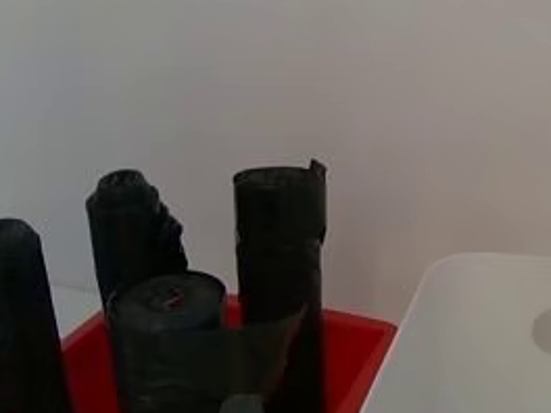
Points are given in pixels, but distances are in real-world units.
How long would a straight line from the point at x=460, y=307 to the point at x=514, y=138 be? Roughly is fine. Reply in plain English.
Straight-line distance, the point at x=460, y=307 to the point at x=514, y=138: 0.11 m.
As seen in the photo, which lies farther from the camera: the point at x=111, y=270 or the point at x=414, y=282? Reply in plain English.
Looking at the point at x=111, y=270 and the point at x=414, y=282, the one further back is the point at x=414, y=282.
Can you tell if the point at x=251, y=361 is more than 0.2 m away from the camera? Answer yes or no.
Yes.
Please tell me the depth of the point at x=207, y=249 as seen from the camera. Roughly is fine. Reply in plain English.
The point at x=207, y=249 lies at roughly 0.63 m from the camera.
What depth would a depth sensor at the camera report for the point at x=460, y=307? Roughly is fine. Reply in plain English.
From the lens, the point at x=460, y=307 is about 0.46 m away.
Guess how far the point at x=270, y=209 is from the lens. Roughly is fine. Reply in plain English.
The point at x=270, y=209 appears at a camera distance of 0.43 m.
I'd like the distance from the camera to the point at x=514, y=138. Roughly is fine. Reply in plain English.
The camera is separated from the point at x=514, y=138 by 0.49 m.
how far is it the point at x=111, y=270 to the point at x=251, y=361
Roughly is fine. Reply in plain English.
A string stretched from the point at x=111, y=270 to the point at x=251, y=361 would measure 0.15 m.
